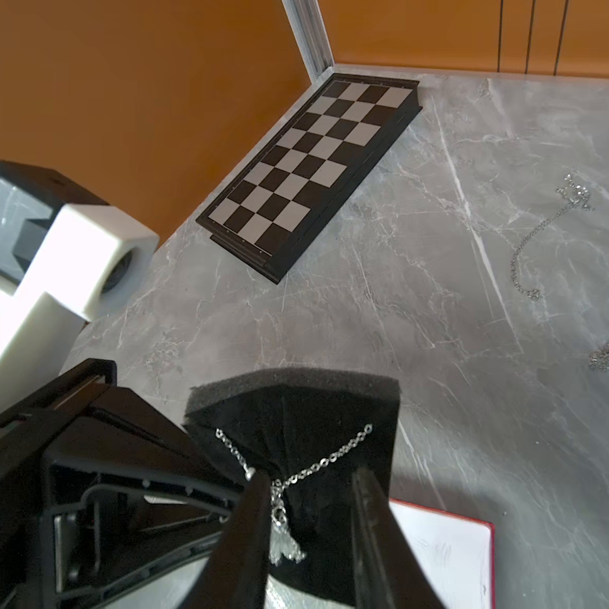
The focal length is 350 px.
> Please estimate how far the black foam insert lies ahead of the gripper tips along its pointing axis. Report lengths in meters. Return JSON.
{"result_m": 0.03}
